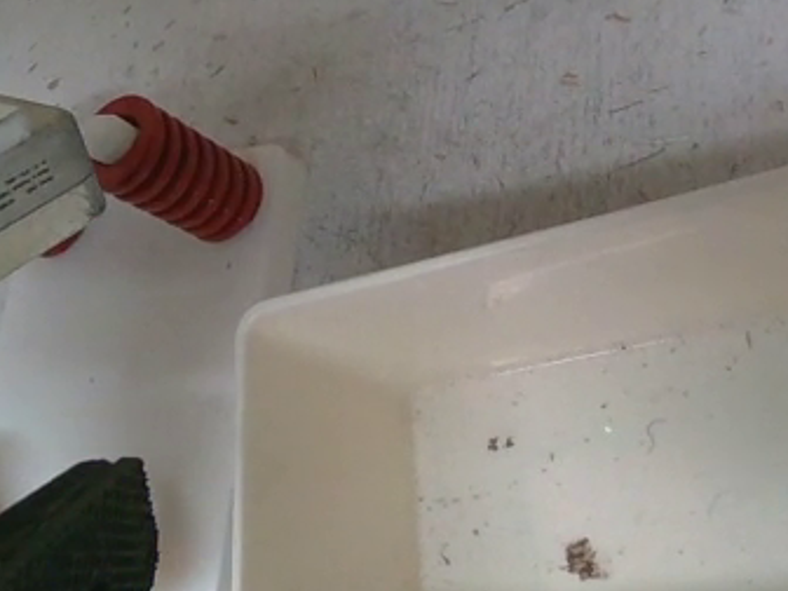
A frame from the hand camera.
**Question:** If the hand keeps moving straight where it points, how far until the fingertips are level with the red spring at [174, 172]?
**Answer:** Around 6.6 in to go.

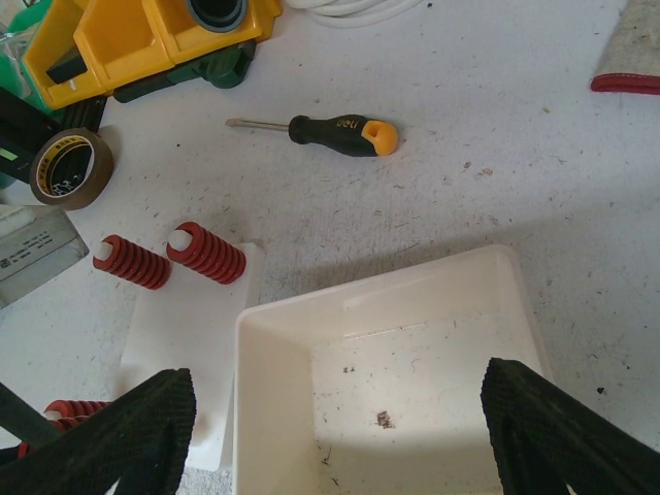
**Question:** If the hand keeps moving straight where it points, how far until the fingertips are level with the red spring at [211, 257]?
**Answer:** Around 6.8 in to go.

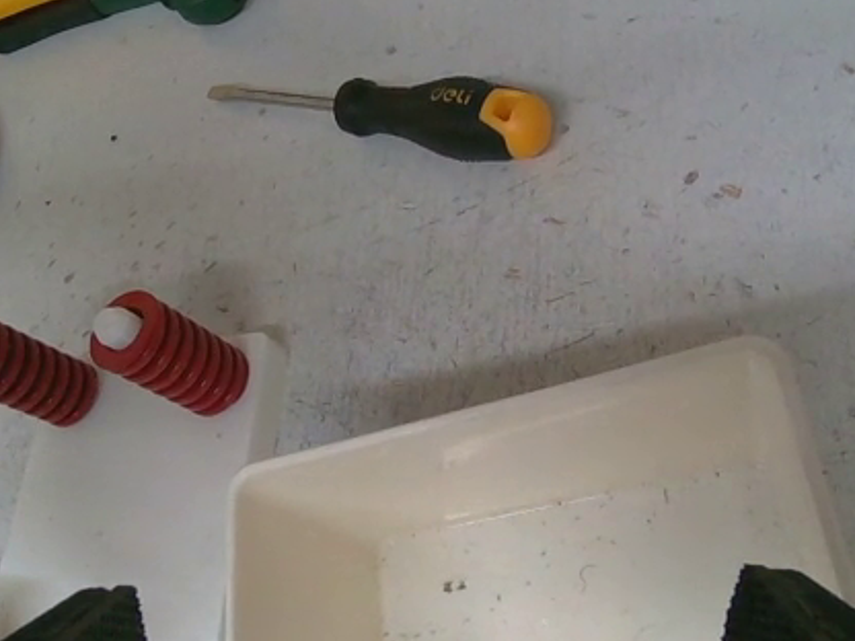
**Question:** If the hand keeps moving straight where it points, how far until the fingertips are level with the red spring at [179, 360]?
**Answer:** Around 6.8 in to go.

